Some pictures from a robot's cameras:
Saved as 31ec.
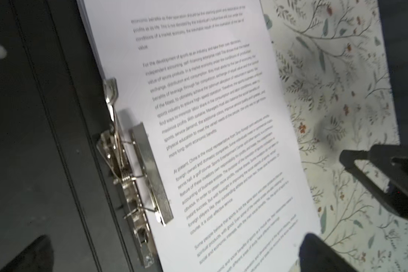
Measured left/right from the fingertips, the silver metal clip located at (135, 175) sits 0.029 m to the left.
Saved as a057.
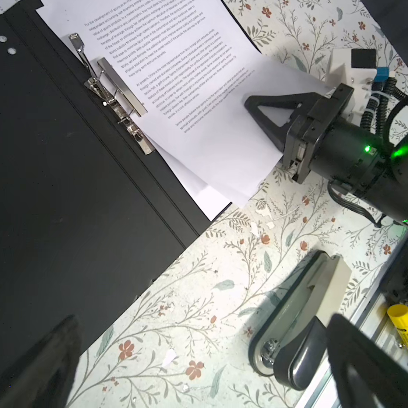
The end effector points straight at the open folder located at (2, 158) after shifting 0.190 m to the left and 0.005 m up.
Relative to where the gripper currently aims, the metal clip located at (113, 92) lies 0.099 m to the left and 0.051 m up.
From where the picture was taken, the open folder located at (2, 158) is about 0.238 m away.
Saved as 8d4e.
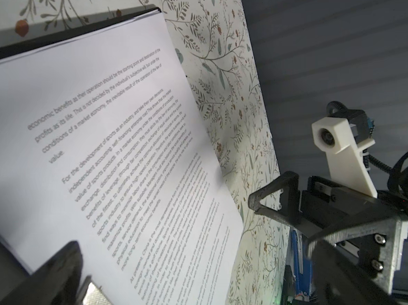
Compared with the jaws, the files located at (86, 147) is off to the left.
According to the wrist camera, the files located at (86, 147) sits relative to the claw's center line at 0.005 m up.
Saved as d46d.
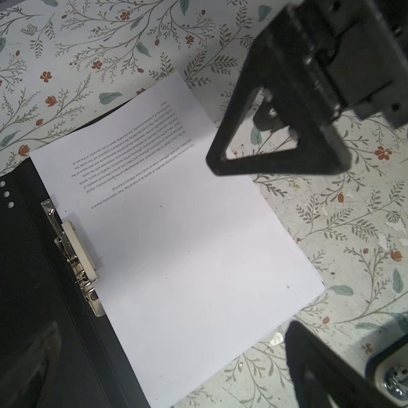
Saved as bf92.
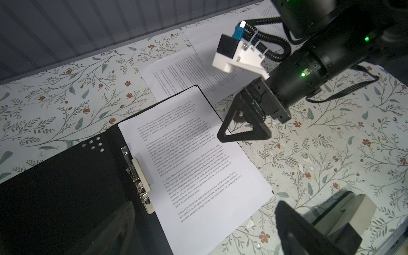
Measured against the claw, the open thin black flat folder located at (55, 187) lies left.
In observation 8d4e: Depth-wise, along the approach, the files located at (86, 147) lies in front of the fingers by 0.069 m.
